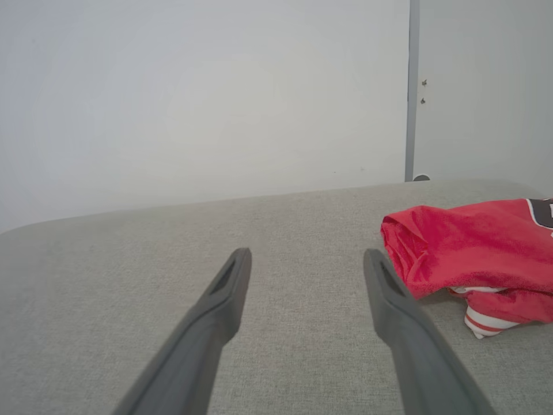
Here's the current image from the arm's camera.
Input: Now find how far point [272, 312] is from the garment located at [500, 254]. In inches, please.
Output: 8.3
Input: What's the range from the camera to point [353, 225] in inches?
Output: 14.7
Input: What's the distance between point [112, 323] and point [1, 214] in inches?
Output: 32.6
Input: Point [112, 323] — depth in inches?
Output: 12.3
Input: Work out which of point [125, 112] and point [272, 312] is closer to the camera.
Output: point [272, 312]
